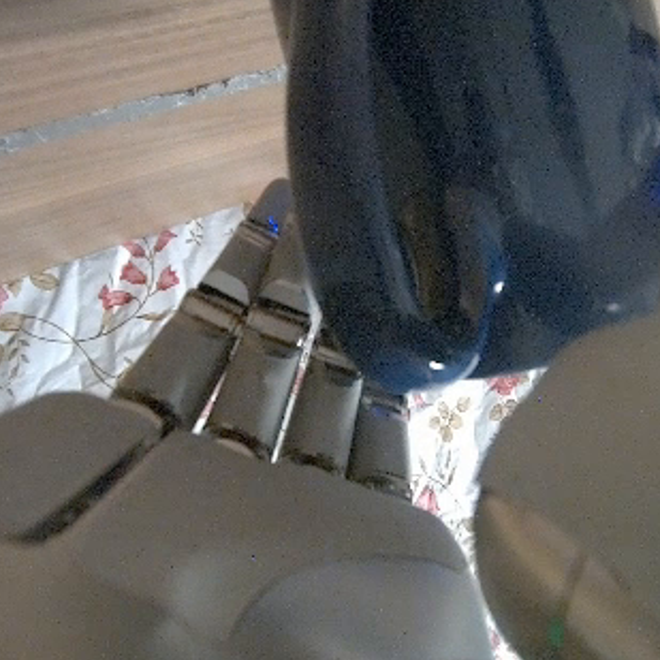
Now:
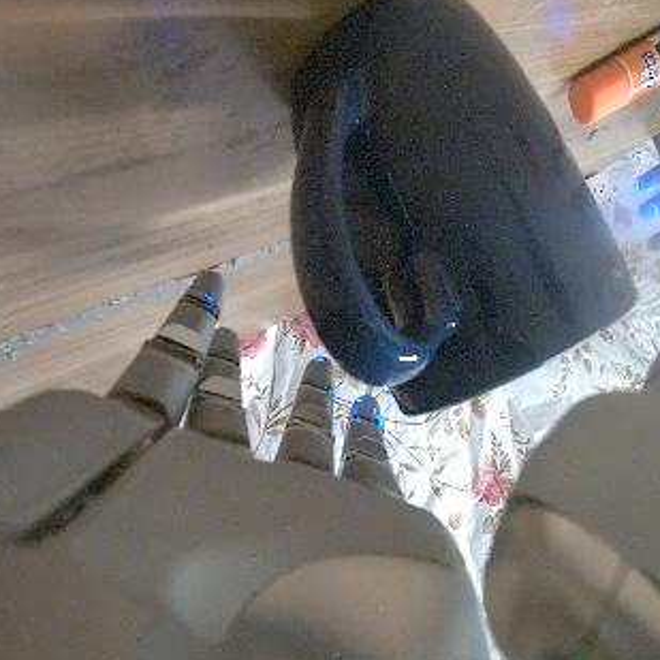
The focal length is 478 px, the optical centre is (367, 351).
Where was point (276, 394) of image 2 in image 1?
hidden
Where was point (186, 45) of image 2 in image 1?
out of view
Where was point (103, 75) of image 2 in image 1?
out of view
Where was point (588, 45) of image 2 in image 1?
out of view
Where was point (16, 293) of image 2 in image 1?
out of view
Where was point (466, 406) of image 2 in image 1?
hidden
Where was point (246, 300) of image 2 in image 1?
[255, 142]
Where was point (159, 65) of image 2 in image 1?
out of view
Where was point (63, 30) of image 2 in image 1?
out of view
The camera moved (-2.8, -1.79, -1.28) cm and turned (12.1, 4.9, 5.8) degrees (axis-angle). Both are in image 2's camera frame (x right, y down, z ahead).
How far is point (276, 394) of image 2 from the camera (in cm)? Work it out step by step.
Match in image 1: hidden, so can't triangulate
Depth ≈ 55.0 cm
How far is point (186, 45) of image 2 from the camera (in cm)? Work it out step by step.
Match in image 1: out of view, so can't triangulate
Depth ≈ 11.6 cm
